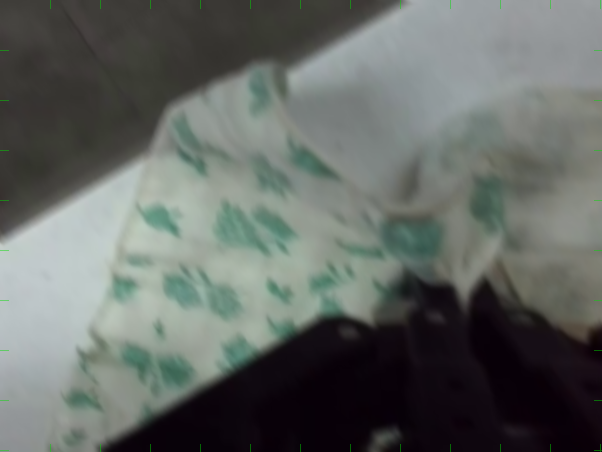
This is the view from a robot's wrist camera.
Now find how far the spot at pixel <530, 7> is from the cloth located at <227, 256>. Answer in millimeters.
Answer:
107 mm
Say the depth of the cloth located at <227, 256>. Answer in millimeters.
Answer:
186 mm
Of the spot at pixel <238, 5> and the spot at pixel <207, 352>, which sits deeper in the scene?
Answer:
the spot at pixel <238, 5>
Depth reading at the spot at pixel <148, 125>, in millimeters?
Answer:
1188 mm
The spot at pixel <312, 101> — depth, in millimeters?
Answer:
170 mm
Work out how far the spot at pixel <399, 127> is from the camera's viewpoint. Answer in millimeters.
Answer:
170 mm
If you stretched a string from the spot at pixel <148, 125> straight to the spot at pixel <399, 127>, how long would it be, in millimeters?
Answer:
1077 mm
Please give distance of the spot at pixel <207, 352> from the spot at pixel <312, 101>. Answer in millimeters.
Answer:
85 mm
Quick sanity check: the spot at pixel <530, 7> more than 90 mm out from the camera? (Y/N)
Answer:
Y
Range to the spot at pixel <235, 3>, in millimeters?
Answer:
1055 mm
